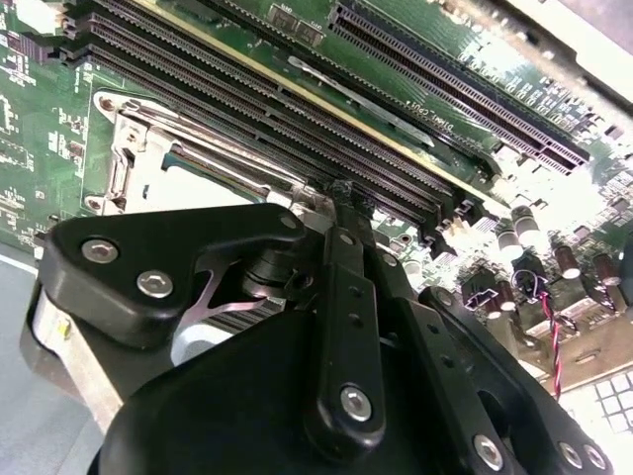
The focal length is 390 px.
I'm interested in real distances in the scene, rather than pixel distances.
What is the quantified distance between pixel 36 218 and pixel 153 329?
16.6cm

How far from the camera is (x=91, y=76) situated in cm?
13.6

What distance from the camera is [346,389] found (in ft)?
0.209

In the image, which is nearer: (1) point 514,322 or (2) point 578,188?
(2) point 578,188

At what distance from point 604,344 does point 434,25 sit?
0.451ft

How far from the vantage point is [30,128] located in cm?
15.5

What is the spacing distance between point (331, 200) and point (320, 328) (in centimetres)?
7.4

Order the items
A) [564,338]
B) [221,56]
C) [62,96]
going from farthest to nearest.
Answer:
[564,338]
[62,96]
[221,56]

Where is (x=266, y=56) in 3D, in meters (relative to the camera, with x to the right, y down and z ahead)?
(-0.014, -0.051, 0.111)

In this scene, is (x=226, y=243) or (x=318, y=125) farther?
(x=318, y=125)

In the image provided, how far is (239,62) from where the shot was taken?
0.120 metres

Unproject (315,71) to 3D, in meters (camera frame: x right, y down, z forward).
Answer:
(0.000, -0.049, 0.117)

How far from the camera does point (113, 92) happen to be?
0.137 m

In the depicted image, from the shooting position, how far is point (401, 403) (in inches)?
2.97

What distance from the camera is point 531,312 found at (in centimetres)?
17.3

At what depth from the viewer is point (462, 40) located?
0.363 feet

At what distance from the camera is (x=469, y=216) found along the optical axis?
0.440ft

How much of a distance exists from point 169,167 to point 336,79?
0.233 feet

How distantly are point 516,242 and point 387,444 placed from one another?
0.363 feet

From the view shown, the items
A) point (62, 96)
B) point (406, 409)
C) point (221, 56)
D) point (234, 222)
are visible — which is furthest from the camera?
point (62, 96)

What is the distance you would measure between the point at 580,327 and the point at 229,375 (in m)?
0.160

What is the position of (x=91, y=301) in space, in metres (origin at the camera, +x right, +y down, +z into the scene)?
(-0.039, 0.011, 0.067)

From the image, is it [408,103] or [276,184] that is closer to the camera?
[408,103]
